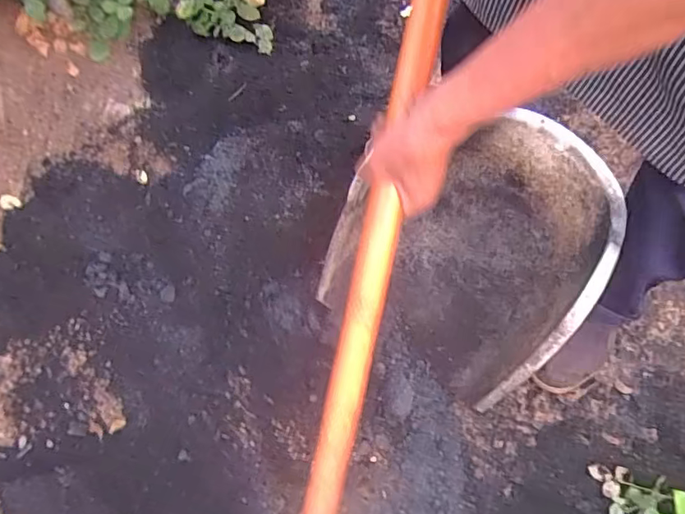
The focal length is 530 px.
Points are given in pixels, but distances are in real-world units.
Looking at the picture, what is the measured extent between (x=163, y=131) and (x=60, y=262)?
0.28m

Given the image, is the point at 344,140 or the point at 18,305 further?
the point at 344,140

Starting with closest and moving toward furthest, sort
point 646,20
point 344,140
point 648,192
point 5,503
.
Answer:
point 646,20 < point 648,192 < point 5,503 < point 344,140

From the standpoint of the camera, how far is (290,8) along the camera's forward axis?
43.06 inches

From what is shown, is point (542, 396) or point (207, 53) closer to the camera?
point (542, 396)

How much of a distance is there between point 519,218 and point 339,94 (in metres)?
0.41

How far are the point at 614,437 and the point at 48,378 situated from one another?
0.86 metres

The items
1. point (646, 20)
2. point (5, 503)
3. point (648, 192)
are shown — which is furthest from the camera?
point (5, 503)

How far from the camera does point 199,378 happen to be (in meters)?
0.82

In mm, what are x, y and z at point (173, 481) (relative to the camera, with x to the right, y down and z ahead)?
(-243, 324, 764)

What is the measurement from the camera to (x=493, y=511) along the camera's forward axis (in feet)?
2.46

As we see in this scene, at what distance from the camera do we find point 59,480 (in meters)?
0.75

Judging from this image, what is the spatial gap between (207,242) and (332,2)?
57.1 cm

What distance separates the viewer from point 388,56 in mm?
1048

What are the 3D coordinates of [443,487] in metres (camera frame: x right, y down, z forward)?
(0.146, 0.334, 0.767)

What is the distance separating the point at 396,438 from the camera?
2.568 feet

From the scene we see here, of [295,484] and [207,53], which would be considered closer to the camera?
[295,484]

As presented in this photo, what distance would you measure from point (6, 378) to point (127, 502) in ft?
0.89

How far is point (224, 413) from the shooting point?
0.80 meters

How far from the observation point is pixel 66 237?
84.8 centimetres

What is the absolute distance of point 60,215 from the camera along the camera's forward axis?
85.5 centimetres

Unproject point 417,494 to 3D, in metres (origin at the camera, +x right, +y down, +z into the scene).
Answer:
(0.109, 0.345, 0.768)

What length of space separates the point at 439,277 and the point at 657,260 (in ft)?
1.08
